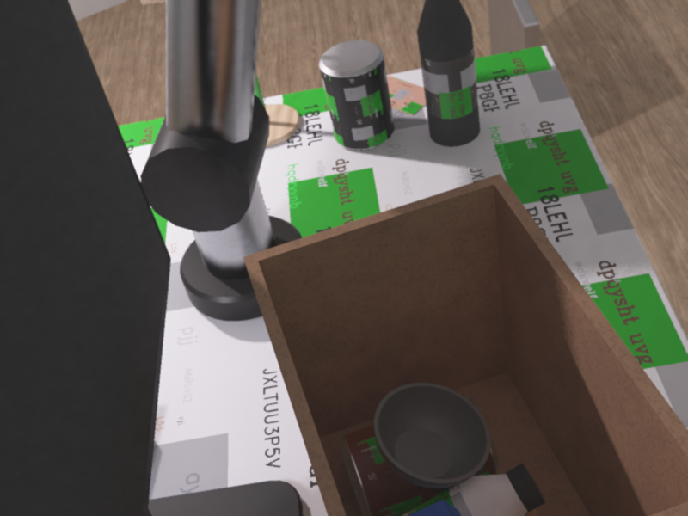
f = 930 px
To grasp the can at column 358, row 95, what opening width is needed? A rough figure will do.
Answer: roughly 7 centimetres
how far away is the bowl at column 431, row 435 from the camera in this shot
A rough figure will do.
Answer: roughly 68 centimetres
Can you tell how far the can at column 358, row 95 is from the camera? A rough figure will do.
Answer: roughly 106 centimetres
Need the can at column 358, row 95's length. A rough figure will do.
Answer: roughly 13 centimetres
